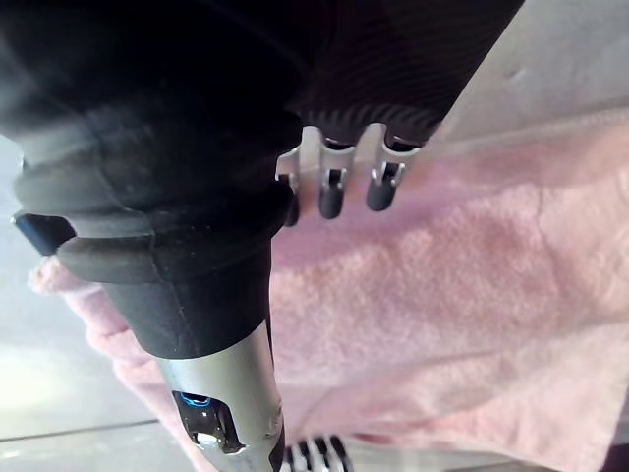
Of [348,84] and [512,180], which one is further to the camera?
[512,180]

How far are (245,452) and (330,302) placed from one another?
0.144 m

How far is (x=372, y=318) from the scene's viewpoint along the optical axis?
0.772ft

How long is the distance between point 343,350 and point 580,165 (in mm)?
230

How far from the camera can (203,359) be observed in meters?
0.073

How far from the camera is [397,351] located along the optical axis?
24.7 centimetres

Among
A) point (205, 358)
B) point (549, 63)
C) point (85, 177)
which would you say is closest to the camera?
point (85, 177)

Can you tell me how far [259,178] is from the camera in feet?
0.208

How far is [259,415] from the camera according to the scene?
3.56 inches

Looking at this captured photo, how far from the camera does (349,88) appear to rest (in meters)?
0.082

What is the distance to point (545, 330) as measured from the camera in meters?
0.253

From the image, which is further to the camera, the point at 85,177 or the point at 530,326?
the point at 530,326

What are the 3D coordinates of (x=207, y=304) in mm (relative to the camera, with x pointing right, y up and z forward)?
(-21, -12, 65)

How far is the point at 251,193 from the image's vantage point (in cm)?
6.3

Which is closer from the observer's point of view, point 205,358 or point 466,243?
point 205,358

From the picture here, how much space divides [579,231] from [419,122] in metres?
0.225

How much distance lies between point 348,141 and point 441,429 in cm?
30.6

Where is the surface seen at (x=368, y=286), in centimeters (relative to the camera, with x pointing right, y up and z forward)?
(4.8, -3.0, 23.0)

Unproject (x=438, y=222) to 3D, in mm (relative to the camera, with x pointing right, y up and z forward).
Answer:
(101, 20, 227)

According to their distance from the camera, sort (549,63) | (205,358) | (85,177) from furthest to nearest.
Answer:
(549,63)
(205,358)
(85,177)

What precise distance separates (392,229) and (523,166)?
0.106 meters

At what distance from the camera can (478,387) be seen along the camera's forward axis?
0.889 ft
